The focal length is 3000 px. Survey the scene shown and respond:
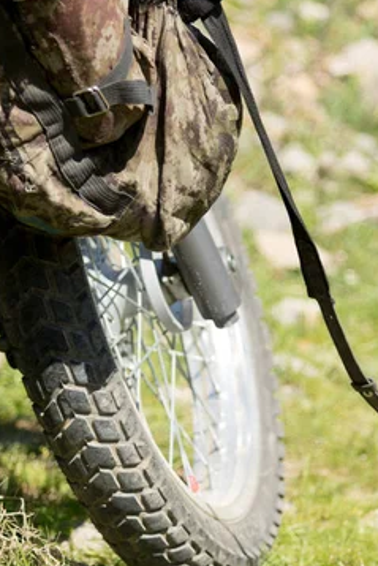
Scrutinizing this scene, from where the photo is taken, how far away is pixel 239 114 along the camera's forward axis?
20.4 ft

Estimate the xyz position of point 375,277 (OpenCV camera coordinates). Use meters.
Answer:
(0.75, -0.02, 12.12)

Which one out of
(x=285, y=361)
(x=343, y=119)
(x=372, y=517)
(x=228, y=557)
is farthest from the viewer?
(x=343, y=119)

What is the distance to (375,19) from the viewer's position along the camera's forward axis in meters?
16.0

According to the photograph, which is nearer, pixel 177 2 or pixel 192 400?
pixel 177 2

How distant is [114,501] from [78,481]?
3.4 inches

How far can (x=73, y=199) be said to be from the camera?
5.59 meters

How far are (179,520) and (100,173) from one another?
107 centimetres

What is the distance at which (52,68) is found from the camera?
5.33 meters

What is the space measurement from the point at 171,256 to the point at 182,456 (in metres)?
0.52

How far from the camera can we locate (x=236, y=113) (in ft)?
20.3

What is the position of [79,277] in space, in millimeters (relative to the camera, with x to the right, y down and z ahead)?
(-226, -11, 6214)

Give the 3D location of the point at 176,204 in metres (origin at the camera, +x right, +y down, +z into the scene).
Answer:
(-0.03, -0.16, 5.96)

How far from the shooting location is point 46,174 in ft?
18.0

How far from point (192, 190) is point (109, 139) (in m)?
0.42

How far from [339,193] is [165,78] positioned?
7.72m

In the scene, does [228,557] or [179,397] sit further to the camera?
[179,397]

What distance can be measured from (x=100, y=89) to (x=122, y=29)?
0.45 ft

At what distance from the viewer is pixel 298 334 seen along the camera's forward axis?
36.6ft

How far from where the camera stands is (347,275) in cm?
1202

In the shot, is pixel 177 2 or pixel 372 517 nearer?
pixel 177 2

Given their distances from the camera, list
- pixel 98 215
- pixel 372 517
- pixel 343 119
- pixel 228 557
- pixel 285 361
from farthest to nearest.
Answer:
1. pixel 343 119
2. pixel 285 361
3. pixel 372 517
4. pixel 228 557
5. pixel 98 215

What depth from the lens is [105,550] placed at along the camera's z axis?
7163 mm
